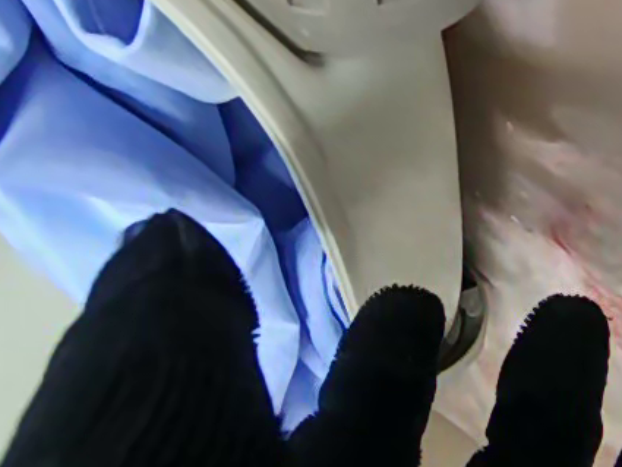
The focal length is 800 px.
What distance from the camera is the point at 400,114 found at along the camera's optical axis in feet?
0.544

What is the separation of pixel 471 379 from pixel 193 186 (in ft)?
0.676

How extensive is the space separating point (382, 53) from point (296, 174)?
0.029 m

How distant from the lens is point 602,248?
0.216 metres

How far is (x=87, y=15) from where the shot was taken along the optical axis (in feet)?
0.539

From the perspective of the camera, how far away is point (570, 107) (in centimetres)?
18.7

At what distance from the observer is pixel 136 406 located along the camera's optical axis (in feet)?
0.227

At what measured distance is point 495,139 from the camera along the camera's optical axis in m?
0.217

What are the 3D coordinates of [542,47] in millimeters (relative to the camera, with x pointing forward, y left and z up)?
(179, -53, 42)

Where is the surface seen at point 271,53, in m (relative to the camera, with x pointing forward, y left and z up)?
(0.141, 0.006, 0.031)

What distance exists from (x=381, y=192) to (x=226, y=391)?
0.103 metres

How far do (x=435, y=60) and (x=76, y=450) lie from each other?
125mm

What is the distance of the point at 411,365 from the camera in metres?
0.132

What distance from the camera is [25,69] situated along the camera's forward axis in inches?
7.33

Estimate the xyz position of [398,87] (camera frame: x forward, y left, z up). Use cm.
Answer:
(16.2, -1.8, 2.9)

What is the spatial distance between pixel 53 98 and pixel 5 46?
0.015 m

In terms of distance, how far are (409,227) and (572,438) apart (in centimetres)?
6.9

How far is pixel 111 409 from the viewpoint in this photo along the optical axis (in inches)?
2.72
